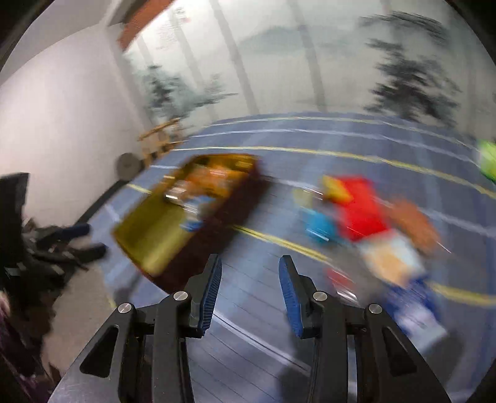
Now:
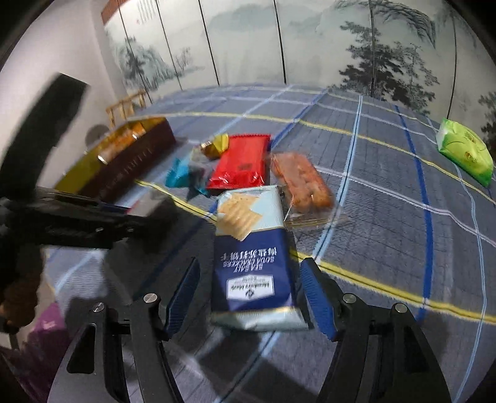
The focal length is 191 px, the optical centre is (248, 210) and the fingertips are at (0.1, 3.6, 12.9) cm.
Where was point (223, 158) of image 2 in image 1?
[350, 207]
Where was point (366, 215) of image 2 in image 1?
[460, 249]
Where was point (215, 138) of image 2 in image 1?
[323, 183]
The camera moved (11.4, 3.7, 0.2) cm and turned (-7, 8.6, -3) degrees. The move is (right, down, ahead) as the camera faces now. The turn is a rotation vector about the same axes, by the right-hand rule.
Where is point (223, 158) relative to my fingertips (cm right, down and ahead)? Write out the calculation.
In image 1: (350, 207)
Lens distortion: too large to triangulate
Depth ≈ 21.3 cm
Right of the camera ≈ -2.9 cm
Down from the camera ≈ -6.0 cm
From the fingertips = (right, down, depth) - fingertips = (-2.9, -6.0, 21.3) - (0.1, 3.6, 12.9) = (-3.0, -9.6, 8.4) cm
Would the fingertips close on that exact spot? no
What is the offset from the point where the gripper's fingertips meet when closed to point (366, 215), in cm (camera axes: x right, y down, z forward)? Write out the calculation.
In image 1: (460, 249)
Lens distortion: too large to triangulate
Depth ≈ 14.9 cm
Right of the camera ≈ 10.7 cm
Down from the camera ≈ 0.5 cm
From the fingertips = (right, down, depth) - fingertips = (10.7, 0.5, 14.9) - (0.1, 3.6, 12.9) = (10.6, -3.1, 2.0) cm
Would the fingertips close on that exact spot? no
